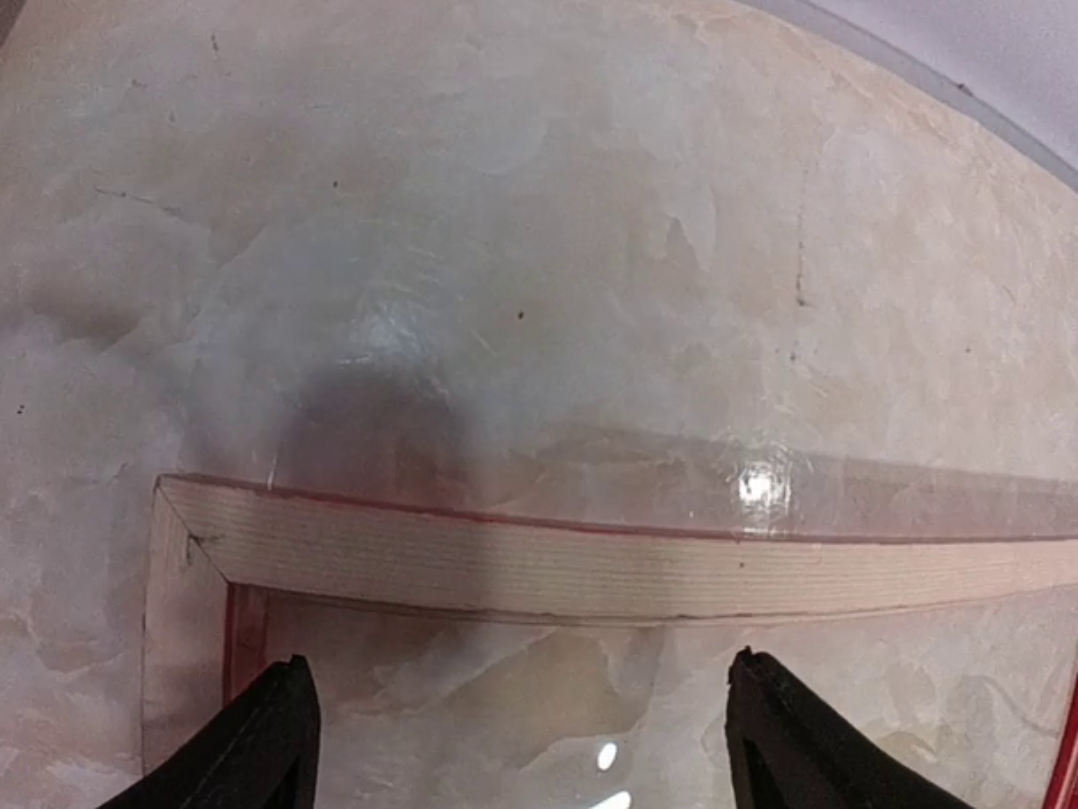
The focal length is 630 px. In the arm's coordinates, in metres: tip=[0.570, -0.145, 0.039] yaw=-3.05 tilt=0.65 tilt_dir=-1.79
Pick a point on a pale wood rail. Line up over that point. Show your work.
Pale wood rail: pixel (564, 566)
Going straight down, the gripper lands at: (490, 656)
Gap right in the image ≈ 0.010 m
Gap up in the image ≈ 0.021 m
Image right, in the arm's axes = (cos(yaw), sin(yaw)) = (cos(-3.05), sin(-3.05)) = (-0.996, -0.091)
Image up, in the arm's axes = (-sin(yaw), cos(yaw)) = (0.091, -0.996)
Move = gap right × image right + gap up × image up = 0.010 × (-0.996, -0.091) + 0.021 × (0.091, -0.996) = (-0.008, -0.022) m
Goal = tip + move = (0.570, -0.145) + (-0.008, -0.022) = (0.562, -0.167) m
Length of the move = √((-0.008)² + (-0.022)²) = 0.023 m
Lined up before moving (within 0.02 m)? 0.023 ≥ 0.02, so no
